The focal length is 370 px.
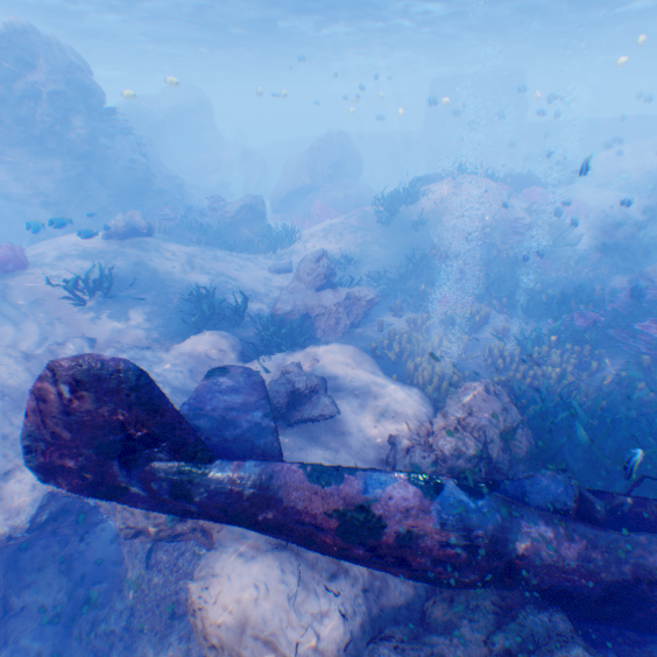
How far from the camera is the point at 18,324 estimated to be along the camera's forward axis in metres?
9.40

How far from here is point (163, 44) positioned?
32.0m

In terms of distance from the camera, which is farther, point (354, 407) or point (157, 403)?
point (354, 407)

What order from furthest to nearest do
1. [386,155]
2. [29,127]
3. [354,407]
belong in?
[386,155]
[29,127]
[354,407]

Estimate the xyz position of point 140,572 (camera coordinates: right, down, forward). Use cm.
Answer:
(-385, 499, 741)

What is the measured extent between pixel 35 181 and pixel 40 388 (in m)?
18.9

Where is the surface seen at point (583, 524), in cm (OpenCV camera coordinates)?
(282, 218, 414)

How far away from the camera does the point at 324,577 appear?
14.9 feet

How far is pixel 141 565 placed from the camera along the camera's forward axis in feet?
24.4

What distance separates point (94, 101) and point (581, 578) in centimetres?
2467

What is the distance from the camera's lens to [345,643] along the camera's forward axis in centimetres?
409

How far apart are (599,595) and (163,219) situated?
64.0 feet

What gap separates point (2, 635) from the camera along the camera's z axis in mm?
6950

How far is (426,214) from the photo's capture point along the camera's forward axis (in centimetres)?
1821

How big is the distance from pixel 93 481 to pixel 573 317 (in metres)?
12.2

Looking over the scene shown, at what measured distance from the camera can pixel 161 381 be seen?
8266mm

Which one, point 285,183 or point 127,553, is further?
point 285,183

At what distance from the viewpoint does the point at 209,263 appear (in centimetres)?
1428

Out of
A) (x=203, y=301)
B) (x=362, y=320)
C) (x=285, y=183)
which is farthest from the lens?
(x=285, y=183)

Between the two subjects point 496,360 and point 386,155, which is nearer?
point 496,360

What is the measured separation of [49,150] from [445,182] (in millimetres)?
18836

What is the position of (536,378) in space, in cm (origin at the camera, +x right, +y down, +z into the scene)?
(506, 122, 918)

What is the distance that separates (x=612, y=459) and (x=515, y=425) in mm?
1758
